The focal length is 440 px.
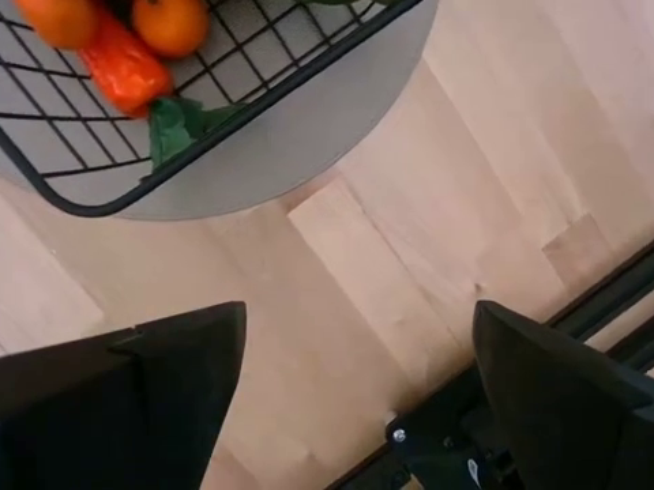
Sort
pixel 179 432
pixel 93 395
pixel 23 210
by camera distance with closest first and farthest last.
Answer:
pixel 93 395
pixel 179 432
pixel 23 210

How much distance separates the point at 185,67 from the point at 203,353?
25.8 centimetres

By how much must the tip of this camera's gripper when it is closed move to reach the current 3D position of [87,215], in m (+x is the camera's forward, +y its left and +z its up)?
(0.063, 0.103, 0.030)

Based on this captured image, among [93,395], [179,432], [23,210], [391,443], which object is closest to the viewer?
[93,395]

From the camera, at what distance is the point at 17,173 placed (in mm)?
280

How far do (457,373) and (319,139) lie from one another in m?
0.20

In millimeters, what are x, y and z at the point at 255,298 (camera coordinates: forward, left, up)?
(314, 51, -38)

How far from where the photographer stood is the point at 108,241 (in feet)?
0.97

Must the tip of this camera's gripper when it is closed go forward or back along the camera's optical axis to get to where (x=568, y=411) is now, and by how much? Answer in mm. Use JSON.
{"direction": "back", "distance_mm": 38}

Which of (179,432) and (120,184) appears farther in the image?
(120,184)

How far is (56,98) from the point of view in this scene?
0.910ft

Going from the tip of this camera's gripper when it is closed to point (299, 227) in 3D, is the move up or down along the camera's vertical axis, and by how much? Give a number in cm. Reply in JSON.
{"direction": "up", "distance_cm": 3.1}

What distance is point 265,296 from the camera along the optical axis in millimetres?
315

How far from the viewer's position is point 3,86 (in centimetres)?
27.2

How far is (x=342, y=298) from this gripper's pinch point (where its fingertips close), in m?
0.21

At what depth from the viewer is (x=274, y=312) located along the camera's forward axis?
31.8cm

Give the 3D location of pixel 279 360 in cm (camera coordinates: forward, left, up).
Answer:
(32.3, 3.5, -8.4)

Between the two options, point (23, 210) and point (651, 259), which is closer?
point (23, 210)

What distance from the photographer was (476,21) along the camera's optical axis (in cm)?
31.1

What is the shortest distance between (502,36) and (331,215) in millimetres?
176

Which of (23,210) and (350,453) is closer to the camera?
(23,210)

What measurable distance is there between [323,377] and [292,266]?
0.09m

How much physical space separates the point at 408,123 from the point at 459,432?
0.741 feet

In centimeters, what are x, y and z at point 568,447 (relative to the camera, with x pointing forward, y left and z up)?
(7.2, -3.9, -3.3)

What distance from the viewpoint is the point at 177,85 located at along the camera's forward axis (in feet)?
0.94

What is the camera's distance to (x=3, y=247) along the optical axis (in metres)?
0.28

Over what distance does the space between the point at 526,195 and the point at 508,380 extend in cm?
27.7
